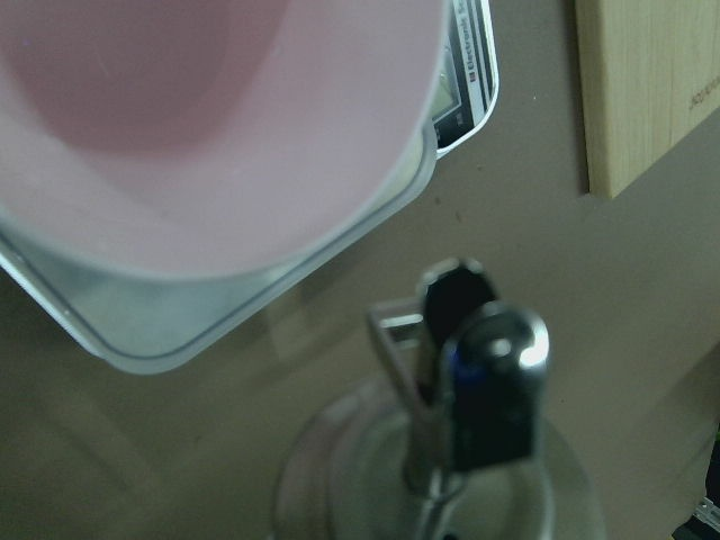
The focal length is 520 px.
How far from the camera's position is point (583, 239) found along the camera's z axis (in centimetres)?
37.8

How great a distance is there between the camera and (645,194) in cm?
40.2

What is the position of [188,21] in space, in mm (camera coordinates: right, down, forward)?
(-45, -65, 136)

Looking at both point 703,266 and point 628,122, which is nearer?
point 628,122

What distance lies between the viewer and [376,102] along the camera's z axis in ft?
0.32

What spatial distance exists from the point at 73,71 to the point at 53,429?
0.15 metres

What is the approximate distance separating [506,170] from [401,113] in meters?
0.22

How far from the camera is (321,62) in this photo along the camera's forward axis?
0.11m

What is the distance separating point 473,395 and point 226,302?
0.317 ft

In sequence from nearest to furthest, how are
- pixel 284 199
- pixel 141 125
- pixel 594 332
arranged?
pixel 284 199, pixel 141 125, pixel 594 332

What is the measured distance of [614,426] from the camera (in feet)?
1.92

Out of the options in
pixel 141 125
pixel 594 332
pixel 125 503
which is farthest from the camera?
pixel 594 332

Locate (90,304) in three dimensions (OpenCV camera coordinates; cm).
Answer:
(-8.3, 1.1, 16.0)

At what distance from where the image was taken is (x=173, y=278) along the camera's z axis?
7.7 cm

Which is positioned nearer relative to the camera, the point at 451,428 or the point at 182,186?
the point at 182,186

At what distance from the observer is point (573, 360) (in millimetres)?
453

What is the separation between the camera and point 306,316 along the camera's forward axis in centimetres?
26.1

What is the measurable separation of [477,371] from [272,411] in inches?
6.70

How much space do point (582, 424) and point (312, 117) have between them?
0.52 m

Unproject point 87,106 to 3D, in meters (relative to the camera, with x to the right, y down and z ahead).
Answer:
(-0.068, -0.040, 0.129)

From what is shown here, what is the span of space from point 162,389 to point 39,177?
0.554 feet

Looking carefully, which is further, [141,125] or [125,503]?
[125,503]

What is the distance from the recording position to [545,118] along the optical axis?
30.0 centimetres
